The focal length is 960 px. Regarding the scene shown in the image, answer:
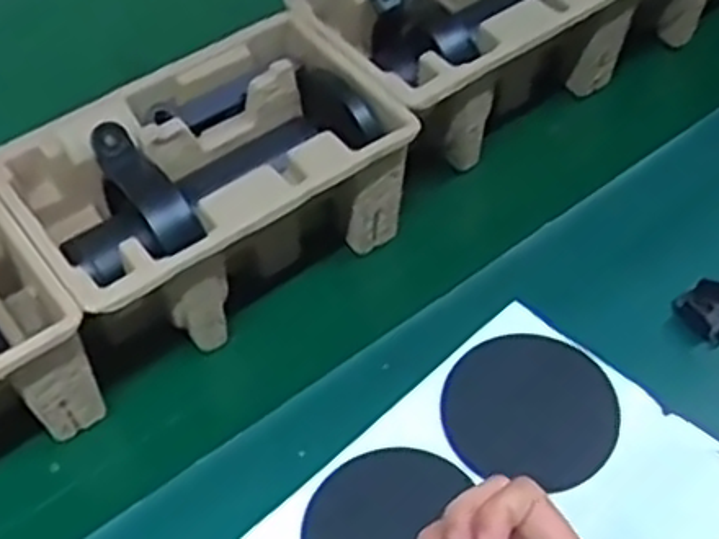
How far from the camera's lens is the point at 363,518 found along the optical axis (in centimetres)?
47.6

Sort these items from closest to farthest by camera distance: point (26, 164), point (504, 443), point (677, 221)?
point (504, 443), point (26, 164), point (677, 221)

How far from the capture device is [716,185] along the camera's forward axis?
792 mm

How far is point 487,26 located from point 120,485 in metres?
0.39

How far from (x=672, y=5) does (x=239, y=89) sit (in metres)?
0.35

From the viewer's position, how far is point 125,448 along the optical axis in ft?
2.08

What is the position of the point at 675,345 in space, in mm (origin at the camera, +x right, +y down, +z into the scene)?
(198, 48, 592)

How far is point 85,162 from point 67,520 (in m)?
0.23

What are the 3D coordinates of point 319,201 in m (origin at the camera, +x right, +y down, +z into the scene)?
(-0.026, -0.044, 0.627)

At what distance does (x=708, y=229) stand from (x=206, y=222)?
49.1 centimetres

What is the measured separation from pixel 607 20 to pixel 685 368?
0.862ft

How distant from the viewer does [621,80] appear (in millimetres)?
764

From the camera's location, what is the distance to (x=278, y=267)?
0.64m

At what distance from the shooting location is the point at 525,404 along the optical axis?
20.22 inches

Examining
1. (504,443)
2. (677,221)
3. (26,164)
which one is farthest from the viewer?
(677,221)

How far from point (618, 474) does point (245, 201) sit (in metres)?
0.25

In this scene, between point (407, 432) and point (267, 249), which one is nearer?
point (407, 432)

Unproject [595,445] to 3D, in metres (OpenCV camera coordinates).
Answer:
(0.125, 0.093, 0.500)

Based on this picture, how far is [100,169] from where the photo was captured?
0.58 meters

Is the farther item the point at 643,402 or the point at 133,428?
the point at 133,428

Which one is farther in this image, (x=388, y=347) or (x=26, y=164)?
(x=388, y=347)

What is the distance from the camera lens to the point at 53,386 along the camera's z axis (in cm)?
60.1

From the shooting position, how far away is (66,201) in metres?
0.60
